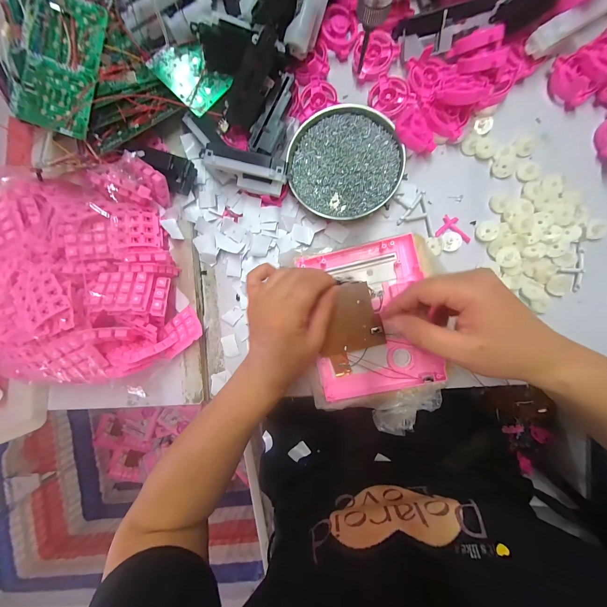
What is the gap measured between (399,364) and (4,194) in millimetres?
503

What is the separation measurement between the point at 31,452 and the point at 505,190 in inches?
54.09

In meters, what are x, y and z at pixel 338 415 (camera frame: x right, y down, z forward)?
(0.054, 0.175, 0.423)

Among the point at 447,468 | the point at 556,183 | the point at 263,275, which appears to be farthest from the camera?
the point at 447,468

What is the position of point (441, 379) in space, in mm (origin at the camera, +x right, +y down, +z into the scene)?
(147, 80, 290)

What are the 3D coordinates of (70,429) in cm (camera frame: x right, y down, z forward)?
(-84.4, 45.7, 98.7)

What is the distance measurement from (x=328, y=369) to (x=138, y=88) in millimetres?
404

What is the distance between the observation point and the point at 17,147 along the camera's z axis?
14.67 inches

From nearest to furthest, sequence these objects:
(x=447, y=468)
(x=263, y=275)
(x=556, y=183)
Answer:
(x=263, y=275), (x=556, y=183), (x=447, y=468)

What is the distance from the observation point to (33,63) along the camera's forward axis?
0.993 ft

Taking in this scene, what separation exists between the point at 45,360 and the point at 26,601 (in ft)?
3.481

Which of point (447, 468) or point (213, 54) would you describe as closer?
point (213, 54)

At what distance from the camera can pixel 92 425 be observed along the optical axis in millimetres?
1060

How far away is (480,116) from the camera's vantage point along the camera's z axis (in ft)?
1.060

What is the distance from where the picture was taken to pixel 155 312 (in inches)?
12.50

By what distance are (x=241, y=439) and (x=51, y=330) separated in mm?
228

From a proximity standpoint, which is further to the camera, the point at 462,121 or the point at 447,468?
the point at 447,468

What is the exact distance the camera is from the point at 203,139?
1.102 feet

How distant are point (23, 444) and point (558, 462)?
158.3cm

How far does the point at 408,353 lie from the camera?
30.6 centimetres

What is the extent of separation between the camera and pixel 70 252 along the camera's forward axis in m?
0.317

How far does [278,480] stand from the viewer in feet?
1.364
